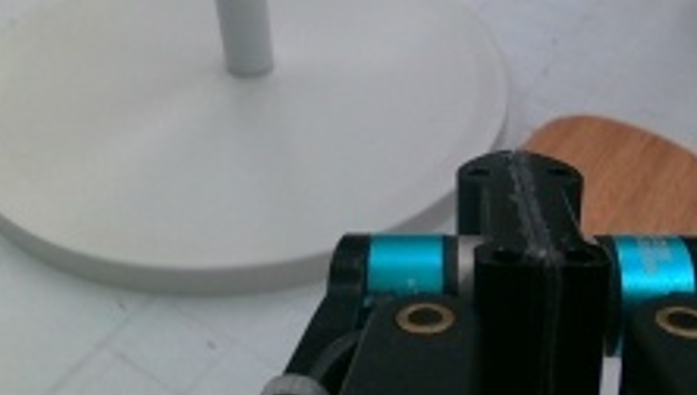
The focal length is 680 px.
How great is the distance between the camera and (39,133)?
253 mm

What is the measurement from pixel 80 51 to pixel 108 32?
1.6 cm

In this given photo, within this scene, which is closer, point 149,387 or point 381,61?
point 149,387

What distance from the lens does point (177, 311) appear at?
0.697 feet

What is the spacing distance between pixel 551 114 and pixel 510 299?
0.219m

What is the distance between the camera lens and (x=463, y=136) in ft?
0.814

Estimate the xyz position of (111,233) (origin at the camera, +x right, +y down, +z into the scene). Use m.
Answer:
(-0.070, 0.011, 0.218)

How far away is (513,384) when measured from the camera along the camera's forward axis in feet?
0.240

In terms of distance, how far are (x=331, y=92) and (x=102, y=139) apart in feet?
0.272

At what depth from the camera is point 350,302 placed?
0.251ft

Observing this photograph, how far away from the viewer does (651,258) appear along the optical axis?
74mm

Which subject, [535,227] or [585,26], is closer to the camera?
[535,227]

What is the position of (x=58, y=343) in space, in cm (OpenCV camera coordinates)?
(-8.0, 4.1, 20.6)

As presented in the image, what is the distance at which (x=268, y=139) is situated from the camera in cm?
24.8

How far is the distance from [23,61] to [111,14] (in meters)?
0.044

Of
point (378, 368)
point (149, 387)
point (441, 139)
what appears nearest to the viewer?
point (378, 368)

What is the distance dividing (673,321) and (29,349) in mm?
187

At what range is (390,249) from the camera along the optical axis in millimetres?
79

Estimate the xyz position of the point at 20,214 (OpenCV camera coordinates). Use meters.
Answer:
(-0.099, 0.005, 0.225)

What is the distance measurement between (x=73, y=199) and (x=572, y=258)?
7.55 inches

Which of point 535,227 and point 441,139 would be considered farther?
point 441,139

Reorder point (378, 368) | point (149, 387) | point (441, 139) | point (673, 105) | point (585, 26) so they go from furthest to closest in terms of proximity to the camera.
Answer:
point (585, 26) > point (673, 105) > point (441, 139) > point (149, 387) > point (378, 368)

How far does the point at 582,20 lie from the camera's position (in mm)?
327
